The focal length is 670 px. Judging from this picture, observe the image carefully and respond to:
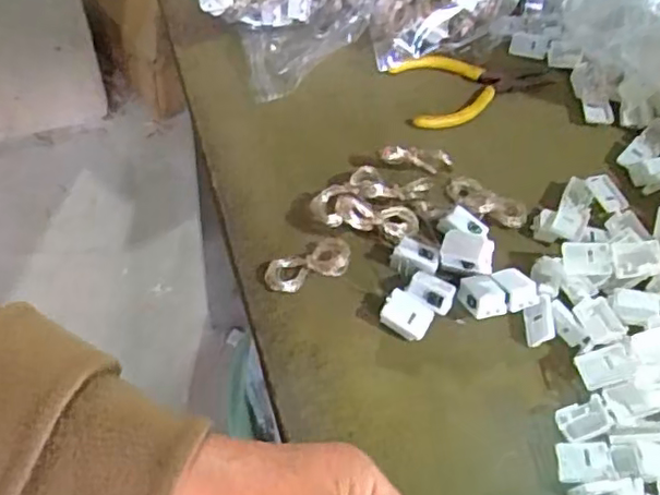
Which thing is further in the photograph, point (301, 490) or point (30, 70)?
point (30, 70)

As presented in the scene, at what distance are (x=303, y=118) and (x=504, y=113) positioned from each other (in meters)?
0.142

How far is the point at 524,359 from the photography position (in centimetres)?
37.9

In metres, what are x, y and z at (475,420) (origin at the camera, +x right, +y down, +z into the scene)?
(0.077, 0.092, 0.358)

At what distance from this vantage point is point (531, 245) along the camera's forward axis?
1.379 feet

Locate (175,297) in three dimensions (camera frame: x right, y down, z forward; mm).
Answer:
(-265, 85, 1150)

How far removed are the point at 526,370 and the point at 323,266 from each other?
12.8 centimetres

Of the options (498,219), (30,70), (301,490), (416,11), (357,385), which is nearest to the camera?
(301,490)

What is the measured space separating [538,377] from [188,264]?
2.819ft

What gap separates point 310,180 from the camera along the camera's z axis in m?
0.431

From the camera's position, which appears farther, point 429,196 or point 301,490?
point 429,196

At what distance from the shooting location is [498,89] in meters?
0.477

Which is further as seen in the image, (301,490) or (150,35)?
(150,35)

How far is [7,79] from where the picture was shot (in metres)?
1.123

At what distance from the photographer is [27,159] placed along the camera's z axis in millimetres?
1240

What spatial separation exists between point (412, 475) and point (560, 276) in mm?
142

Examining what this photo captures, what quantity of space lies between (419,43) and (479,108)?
63 millimetres

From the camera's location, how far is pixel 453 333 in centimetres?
38.1

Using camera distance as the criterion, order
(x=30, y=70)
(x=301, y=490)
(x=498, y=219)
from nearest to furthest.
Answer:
(x=301, y=490)
(x=498, y=219)
(x=30, y=70)

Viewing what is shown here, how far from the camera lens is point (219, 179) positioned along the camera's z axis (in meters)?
0.423

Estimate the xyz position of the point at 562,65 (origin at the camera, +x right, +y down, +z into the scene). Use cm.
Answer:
(17.3, -13.5, 49.9)

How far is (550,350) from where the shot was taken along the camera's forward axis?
38.1 cm

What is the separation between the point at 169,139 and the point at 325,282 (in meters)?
0.985
